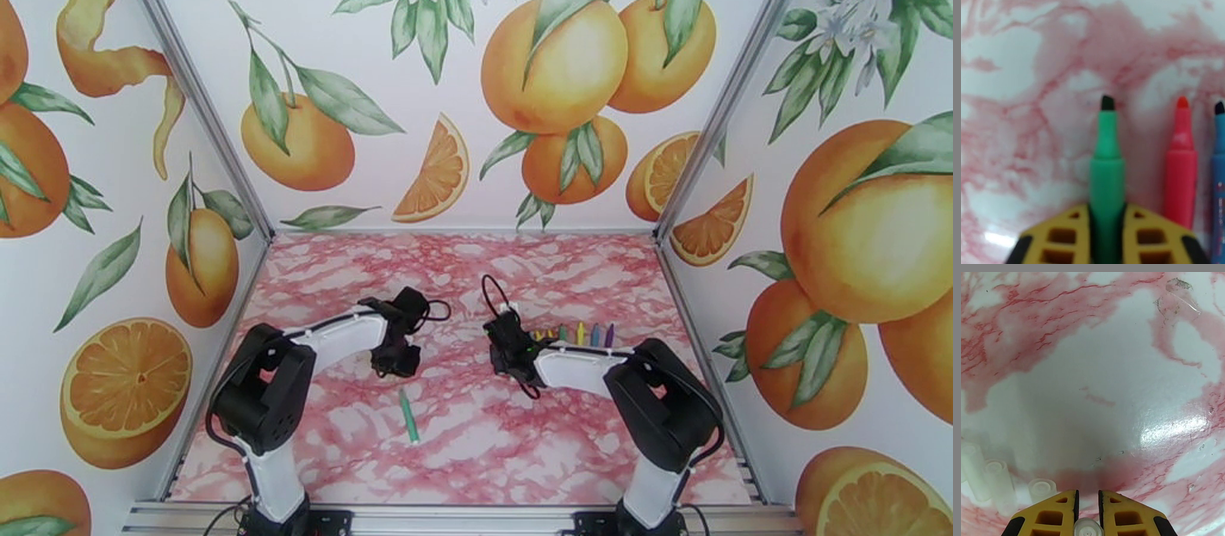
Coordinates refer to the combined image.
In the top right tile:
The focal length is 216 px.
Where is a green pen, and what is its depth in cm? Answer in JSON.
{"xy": [1107, 168], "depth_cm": 8.2}
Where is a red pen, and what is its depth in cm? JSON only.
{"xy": [1181, 168], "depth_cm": 8.9}
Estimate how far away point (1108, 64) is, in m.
0.107
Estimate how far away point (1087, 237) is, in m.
0.063
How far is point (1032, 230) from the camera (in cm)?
6.4
